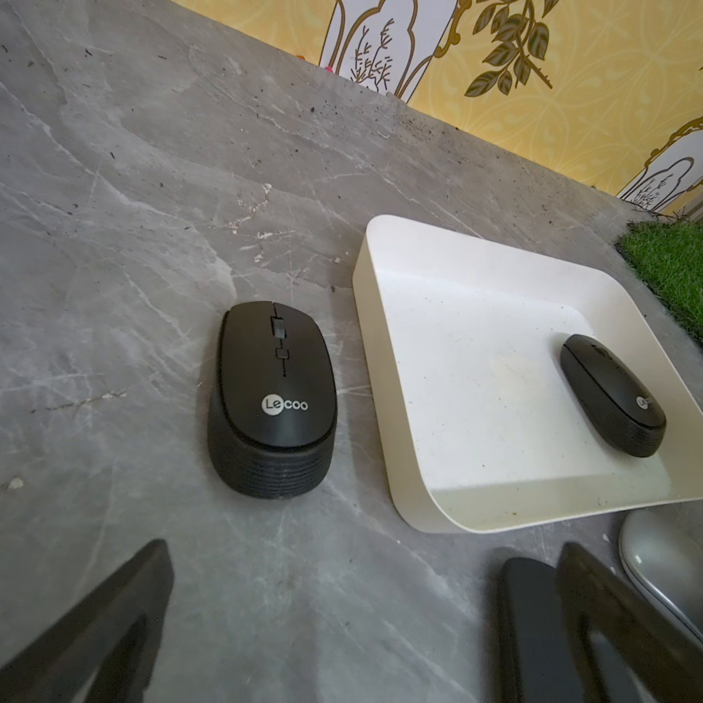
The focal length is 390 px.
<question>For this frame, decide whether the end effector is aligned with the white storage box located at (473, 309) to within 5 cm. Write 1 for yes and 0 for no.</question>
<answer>0</answer>
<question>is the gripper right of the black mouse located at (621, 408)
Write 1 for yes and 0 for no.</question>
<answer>0</answer>
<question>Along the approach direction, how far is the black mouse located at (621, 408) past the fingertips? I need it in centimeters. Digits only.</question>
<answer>17.3</answer>
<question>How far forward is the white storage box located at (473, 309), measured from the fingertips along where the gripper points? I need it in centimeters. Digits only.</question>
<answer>23.6</answer>
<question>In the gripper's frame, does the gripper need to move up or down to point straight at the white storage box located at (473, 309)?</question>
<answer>down</answer>
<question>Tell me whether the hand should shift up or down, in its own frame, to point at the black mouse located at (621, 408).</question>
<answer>down</answer>
